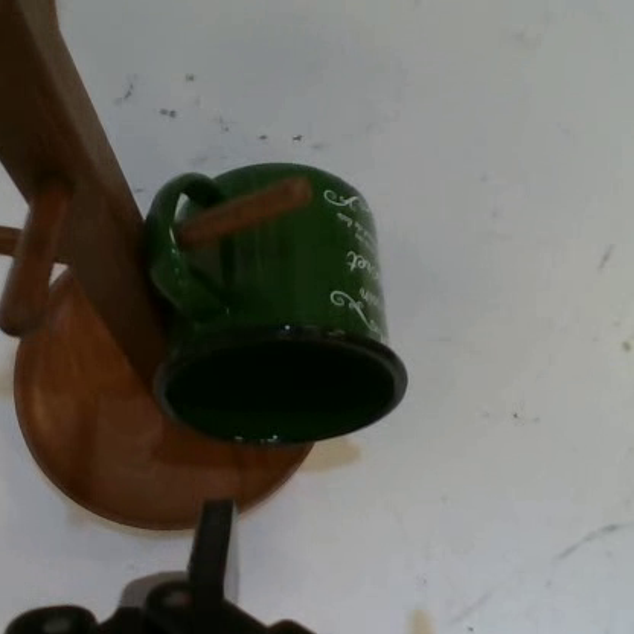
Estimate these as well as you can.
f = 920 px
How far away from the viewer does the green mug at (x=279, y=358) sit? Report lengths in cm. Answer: About 36.1 centimeters from the camera.
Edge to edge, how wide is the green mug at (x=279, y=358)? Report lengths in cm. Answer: Best guess: 7.5 centimeters.
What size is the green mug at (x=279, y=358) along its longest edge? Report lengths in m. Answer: It's about 0.109 meters long.
